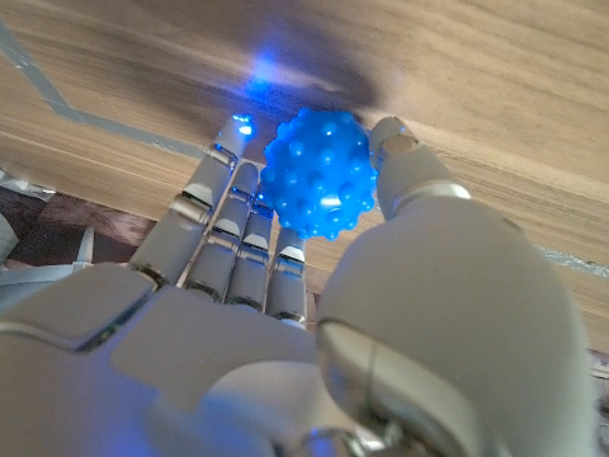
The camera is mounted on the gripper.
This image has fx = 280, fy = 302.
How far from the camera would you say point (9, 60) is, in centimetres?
16.3
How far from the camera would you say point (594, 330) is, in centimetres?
43.2
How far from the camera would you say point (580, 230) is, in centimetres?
21.2
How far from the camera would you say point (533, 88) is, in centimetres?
12.6
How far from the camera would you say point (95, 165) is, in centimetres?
28.6
